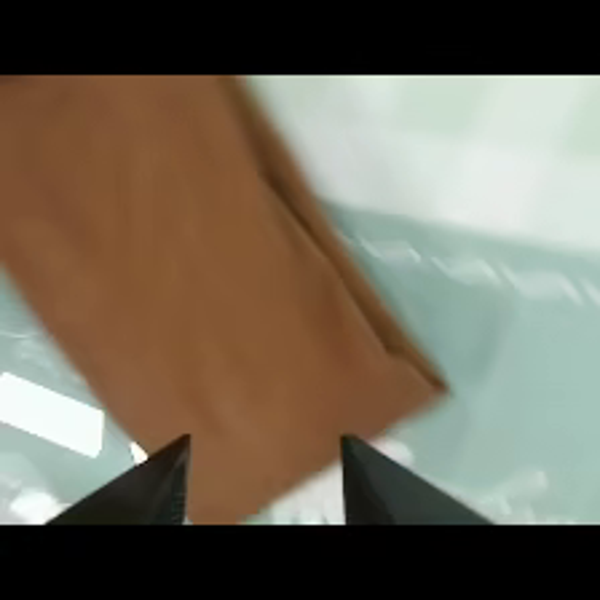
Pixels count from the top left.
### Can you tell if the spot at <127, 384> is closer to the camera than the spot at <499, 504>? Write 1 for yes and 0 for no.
0

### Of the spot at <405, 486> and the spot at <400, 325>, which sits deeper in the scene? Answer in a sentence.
The spot at <400, 325> is the more distant one.

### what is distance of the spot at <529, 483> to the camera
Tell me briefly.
Maybe 303 mm.

